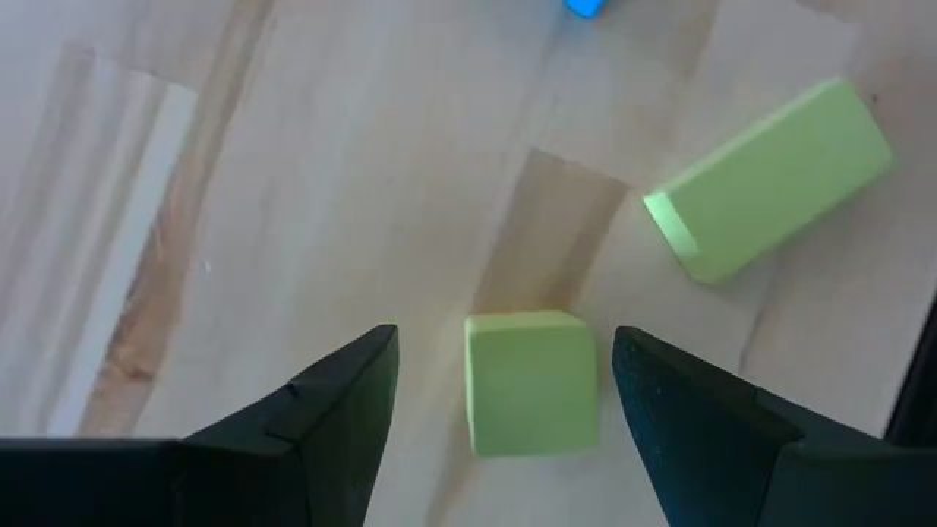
<question>In the end effector's frame, where vertically is the small yellow-green cube seen at <530, 384> compared with the gripper's line of pointing? Tell me briefly.</question>
<answer>Around 0.008 m down, I think.</answer>
<question>What advance is still needed to bring the fingertips level with the yellow-green bar seen at <769, 179>? Answer in a sentence.</question>
<answer>That'd be 0.030 m.</answer>
<question>left/right + up/down from the gripper axis to the yellow-green bar seen at <769, 179>
Answer in a sentence.</question>
<answer>The offset is 0.069 m right and 0.035 m up.</answer>
<question>How far do the fingertips need to slide left or right to match up with the small yellow-green cube seen at <530, 384>? Tell me briefly.</question>
<answer>Close to 0.004 m right.</answer>
